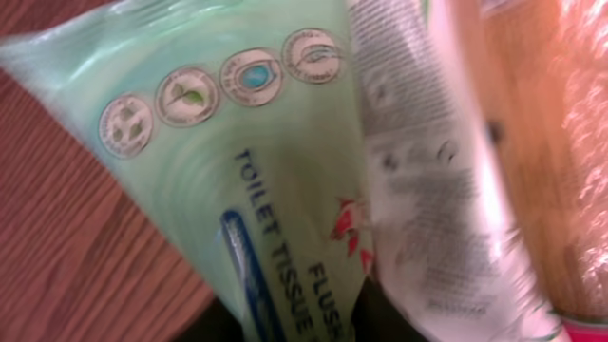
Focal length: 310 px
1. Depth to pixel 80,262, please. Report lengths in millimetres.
About 180 millimetres.
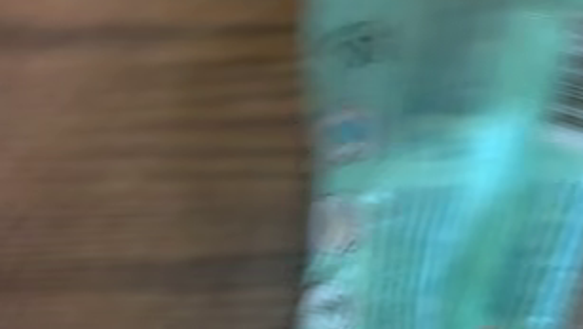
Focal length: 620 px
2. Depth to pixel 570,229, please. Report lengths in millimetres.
About 116 millimetres.
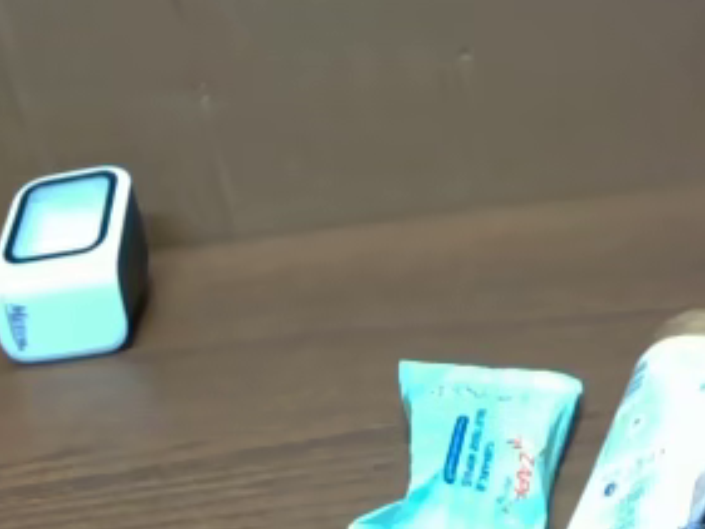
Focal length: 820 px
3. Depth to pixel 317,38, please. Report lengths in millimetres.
About 582 millimetres.
